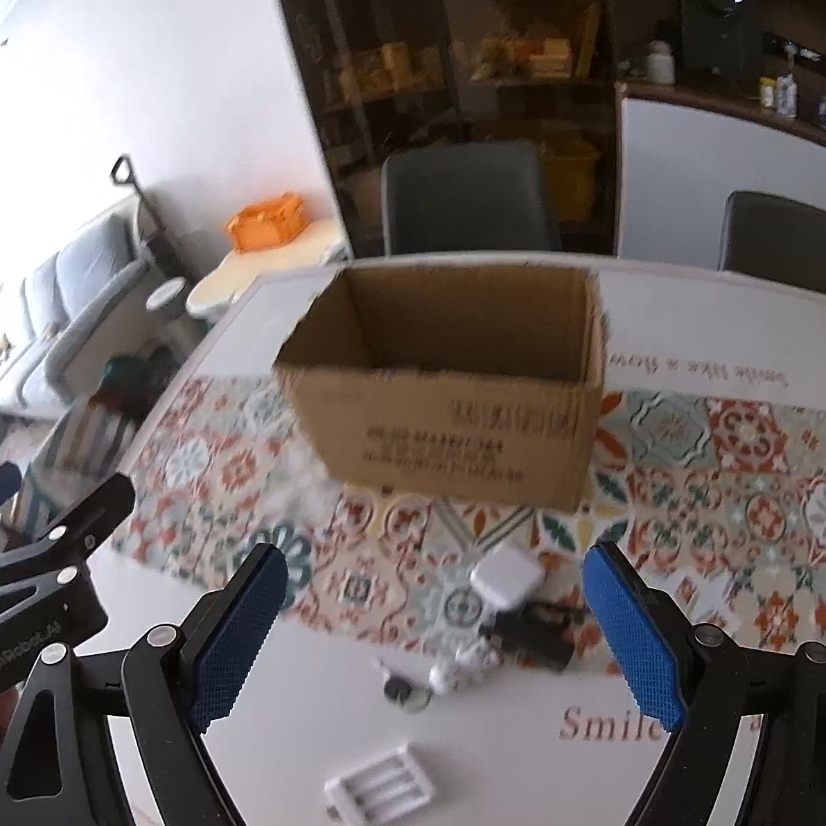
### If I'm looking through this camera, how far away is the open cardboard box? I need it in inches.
10.6 inches.

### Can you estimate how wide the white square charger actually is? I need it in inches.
1.9 inches.

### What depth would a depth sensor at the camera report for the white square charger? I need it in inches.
11.8 inches.

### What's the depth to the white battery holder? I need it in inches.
9.0 inches.

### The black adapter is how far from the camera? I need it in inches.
10.7 inches.

